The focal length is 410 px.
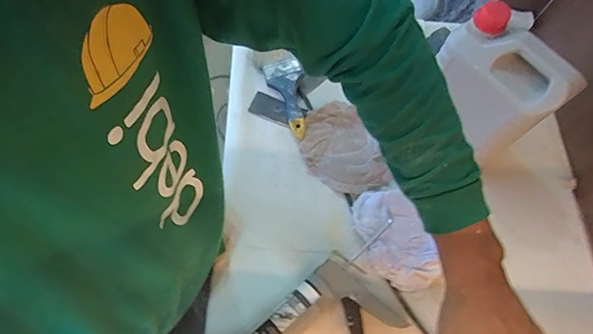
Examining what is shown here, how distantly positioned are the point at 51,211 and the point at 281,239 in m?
0.447

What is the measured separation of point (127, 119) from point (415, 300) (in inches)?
20.51

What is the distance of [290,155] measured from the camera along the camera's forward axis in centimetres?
70.2

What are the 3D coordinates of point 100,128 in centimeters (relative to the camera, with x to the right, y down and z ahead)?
(-12.4, -2.5, 25.2)

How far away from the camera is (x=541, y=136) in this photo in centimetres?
72.2

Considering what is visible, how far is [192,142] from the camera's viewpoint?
372 mm

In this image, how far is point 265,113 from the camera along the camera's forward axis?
2.403 feet

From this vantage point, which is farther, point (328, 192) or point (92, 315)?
point (328, 192)

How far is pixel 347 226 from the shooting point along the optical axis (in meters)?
0.664

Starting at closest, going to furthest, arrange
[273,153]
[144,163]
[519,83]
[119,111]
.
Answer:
[119,111] < [144,163] < [519,83] < [273,153]

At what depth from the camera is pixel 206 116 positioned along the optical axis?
36.3 centimetres

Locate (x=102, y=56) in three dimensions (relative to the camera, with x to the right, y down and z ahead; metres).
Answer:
(-0.114, -0.065, 0.233)

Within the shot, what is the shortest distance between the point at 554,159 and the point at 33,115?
764mm

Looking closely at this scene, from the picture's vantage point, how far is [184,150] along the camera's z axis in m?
0.369

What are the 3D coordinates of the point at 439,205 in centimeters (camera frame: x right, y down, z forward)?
(13.1, 3.5, 39.3)

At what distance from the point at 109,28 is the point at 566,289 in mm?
729

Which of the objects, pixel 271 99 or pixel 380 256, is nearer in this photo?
pixel 380 256

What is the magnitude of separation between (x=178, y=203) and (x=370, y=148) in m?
0.402

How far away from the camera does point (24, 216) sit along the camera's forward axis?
0.227m

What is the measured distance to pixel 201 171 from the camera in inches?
15.92

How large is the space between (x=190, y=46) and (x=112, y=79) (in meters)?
0.072

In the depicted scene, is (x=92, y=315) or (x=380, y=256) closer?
(x=92, y=315)

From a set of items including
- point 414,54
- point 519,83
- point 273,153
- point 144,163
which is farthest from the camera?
point 273,153
